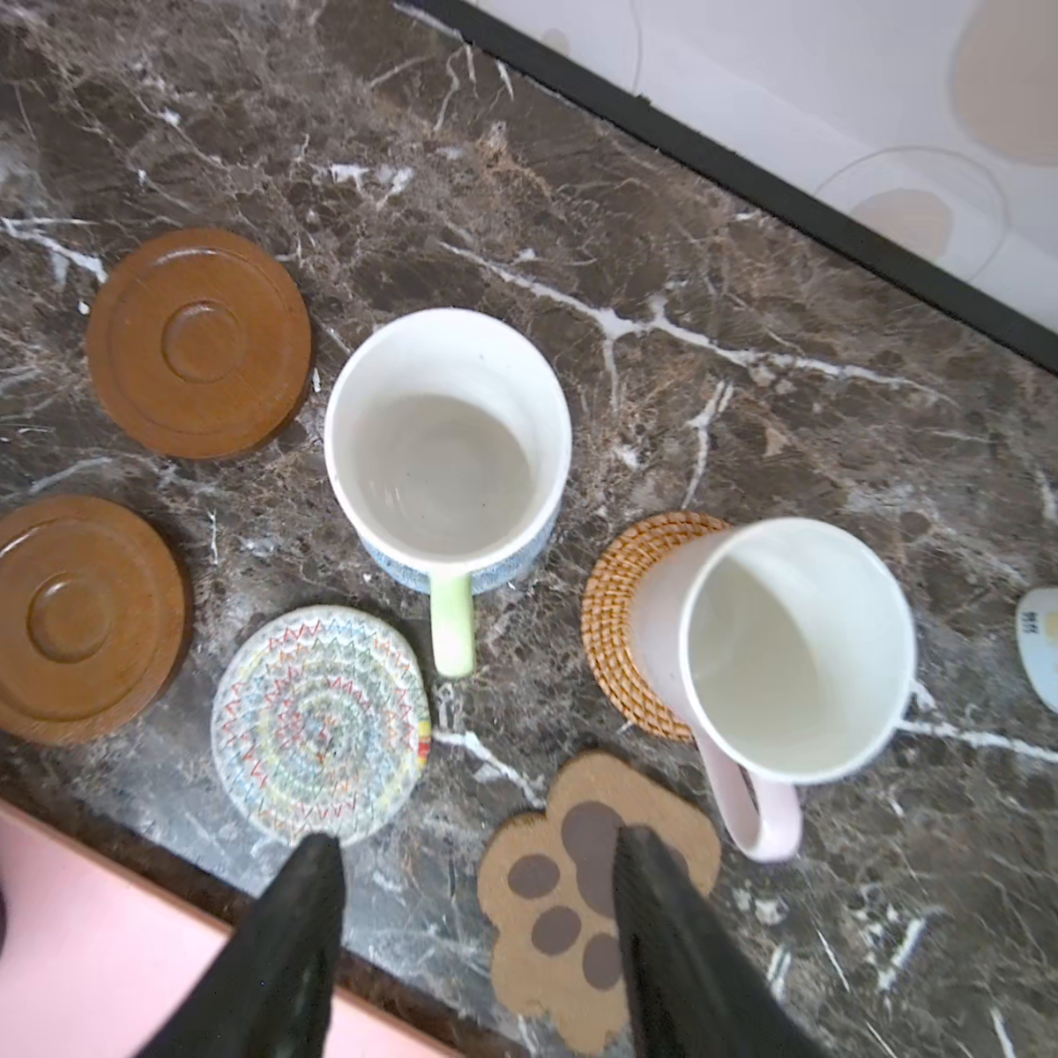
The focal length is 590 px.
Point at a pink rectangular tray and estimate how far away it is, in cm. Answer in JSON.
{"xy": [112, 949], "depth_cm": 27.7}
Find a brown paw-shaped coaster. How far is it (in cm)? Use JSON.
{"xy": [547, 868], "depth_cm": 28.7}
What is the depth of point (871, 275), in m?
0.33
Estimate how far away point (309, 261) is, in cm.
31.2
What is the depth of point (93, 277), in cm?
30.5
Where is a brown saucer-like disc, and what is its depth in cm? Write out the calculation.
Location: (200, 346)
Endpoints: (186, 230), (211, 456)
Apparent size = sqrt((211 - 186)^2 + (456 - 230)^2) = 227 px
Physical size ≈ 10.9 cm
Depth = focal length * physical size / apparent size = 590 * 10.9 / 227 = 28.3 cm
